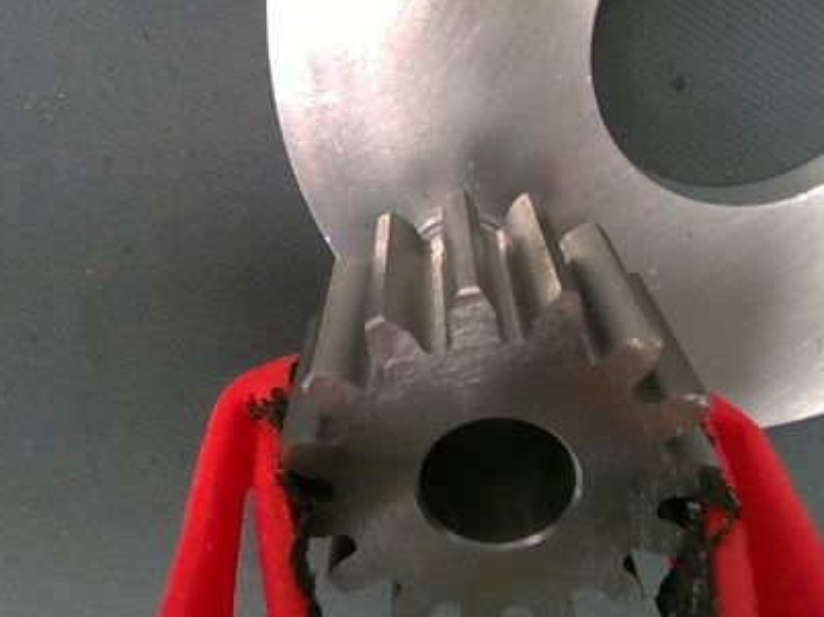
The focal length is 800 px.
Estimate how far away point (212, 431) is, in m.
0.082
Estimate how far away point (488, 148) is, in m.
0.117
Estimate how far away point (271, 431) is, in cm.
8.3
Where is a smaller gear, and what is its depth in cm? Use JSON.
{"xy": [492, 435], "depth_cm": 8.6}
